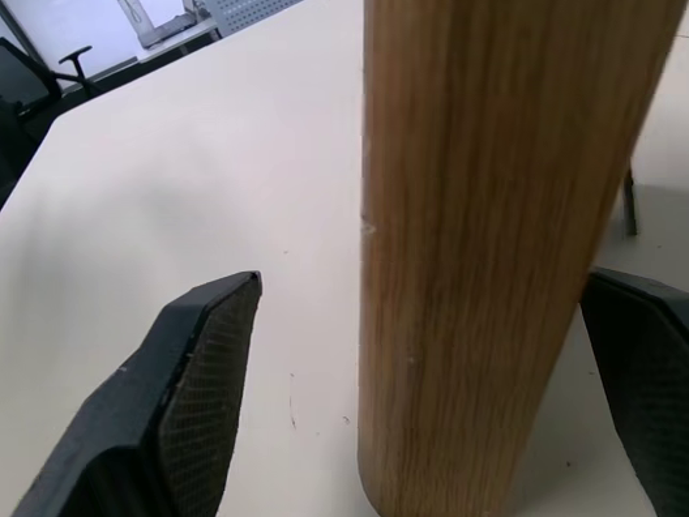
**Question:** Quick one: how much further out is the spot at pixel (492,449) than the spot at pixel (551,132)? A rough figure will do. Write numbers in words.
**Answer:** Three centimetres

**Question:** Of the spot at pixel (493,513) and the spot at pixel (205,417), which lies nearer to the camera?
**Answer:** The spot at pixel (205,417)

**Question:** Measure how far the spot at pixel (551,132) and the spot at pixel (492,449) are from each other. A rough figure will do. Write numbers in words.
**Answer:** Six centimetres

